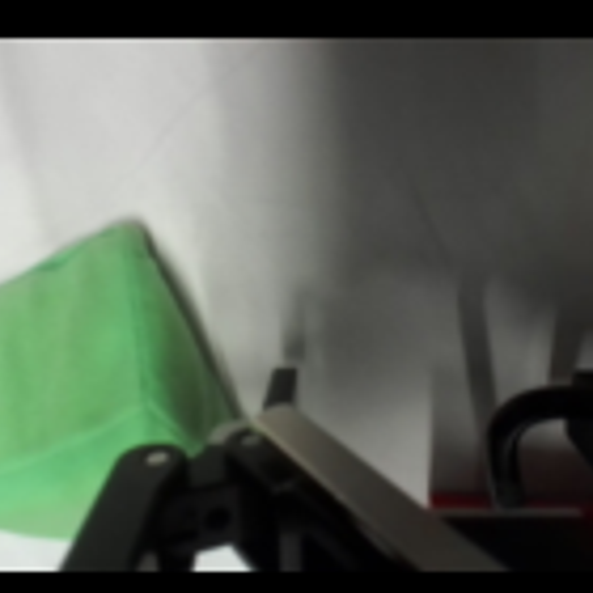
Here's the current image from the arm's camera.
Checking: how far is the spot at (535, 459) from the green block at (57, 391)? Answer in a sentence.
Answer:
I'd say 15.6 centimetres.
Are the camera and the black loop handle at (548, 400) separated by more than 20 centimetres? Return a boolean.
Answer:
false
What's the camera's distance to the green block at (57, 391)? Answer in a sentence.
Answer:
I'd say 15.0 centimetres.
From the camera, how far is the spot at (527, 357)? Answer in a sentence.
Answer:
The camera is 16.4 centimetres from the spot at (527, 357).
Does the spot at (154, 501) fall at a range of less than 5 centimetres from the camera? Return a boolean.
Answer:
false
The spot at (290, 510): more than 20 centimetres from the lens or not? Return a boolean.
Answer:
false
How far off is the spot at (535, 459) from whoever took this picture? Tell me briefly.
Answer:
Approximately 17.3 centimetres.
